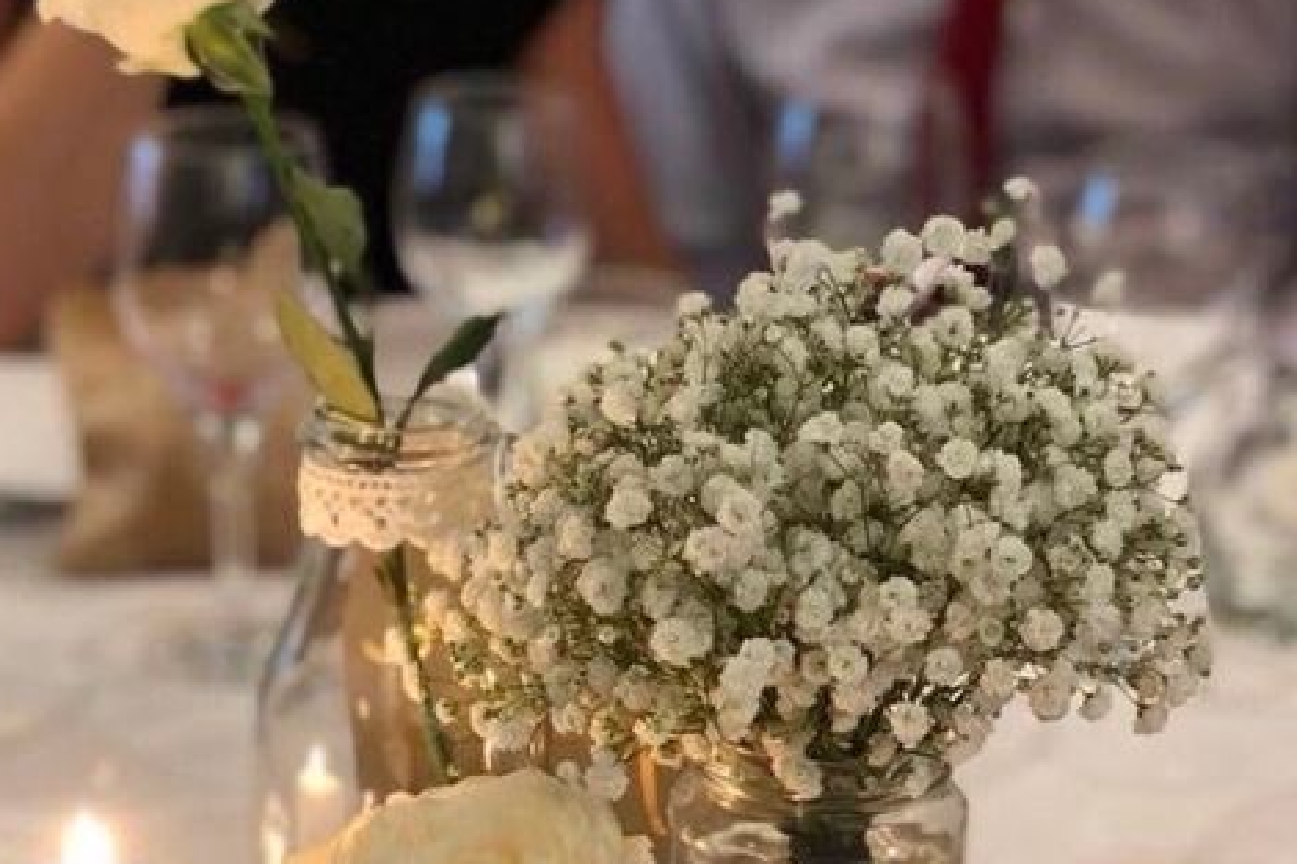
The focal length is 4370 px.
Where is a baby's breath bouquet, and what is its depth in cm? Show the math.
Location: (840, 547)
Endpoints: (476, 696), (1163, 423)
Size in the image = sqrt((1163 - 476)^2 + (696 - 423)^2) = 739 px
Actual size ≈ 16.1 cm
Distance = focal length * actual size / size in the image = 4370 * 16.1 / 739 = 95.2 cm
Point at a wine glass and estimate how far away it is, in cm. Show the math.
Location: (213, 332)
Endpoints: (202, 111), (230, 674)
Size in the image = sqrt((230 - 202)^2 + (674 - 111)^2) = 564 px
Actual size ≈ 18.7 cm
Distance = focal length * actual size / size in the image = 4370 * 18.7 / 564 = 144.9 cm
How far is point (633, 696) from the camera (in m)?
0.952
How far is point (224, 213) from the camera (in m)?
1.458
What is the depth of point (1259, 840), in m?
1.359
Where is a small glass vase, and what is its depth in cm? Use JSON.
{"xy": [351, 677], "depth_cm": 112.0}
